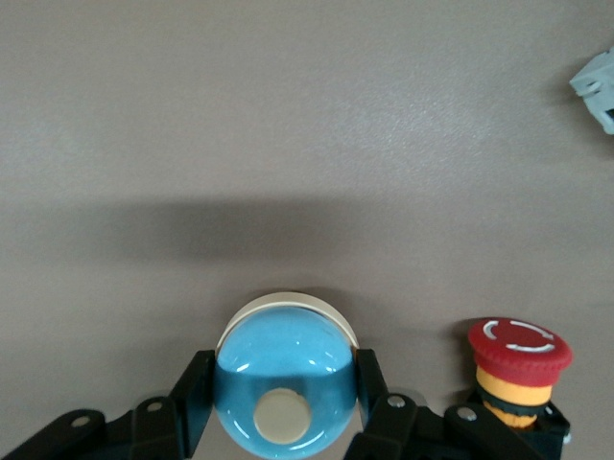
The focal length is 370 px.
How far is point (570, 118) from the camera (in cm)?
15.8
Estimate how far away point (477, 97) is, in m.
0.16
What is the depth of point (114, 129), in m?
0.17
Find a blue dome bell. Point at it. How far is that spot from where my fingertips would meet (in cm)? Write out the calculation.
Where the fingertips would meet: pixel (284, 366), depth ~ 16.4 cm
Blue dome bell: pixel (286, 382), depth ~ 12.7 cm
Forward = object depth - fingertip depth = 12.7 - 16.4 = -3.7 cm
Right of the fingertips ~ 0.3 cm
Down from the fingertips ~ -0.8 cm
Straight-line distance = sqrt(forward**2 + right**2 + down**2) = sqrt((-3.7)**2 + 0.3**2 + (-0.8)**2) = 3.8 cm
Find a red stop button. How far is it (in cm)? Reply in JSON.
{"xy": [517, 369], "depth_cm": 14.4}
